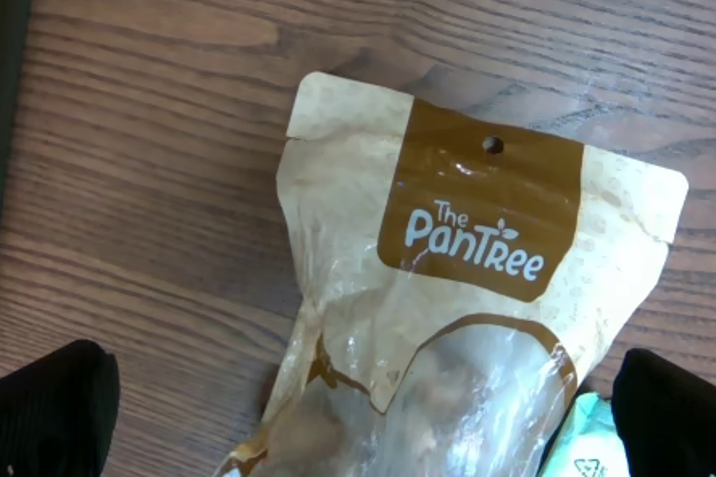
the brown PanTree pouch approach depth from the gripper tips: 9 centimeters
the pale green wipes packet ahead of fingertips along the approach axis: 7 centimeters
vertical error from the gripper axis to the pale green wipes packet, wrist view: Down: 11 centimeters
